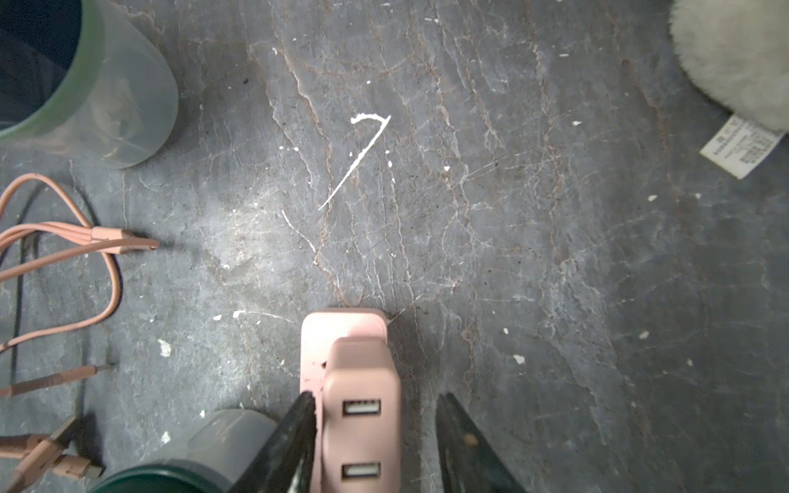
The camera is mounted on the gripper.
Measure the sideways offset of the pink charger at pixel [361, 427] from the jaws. Left 0.2 inches
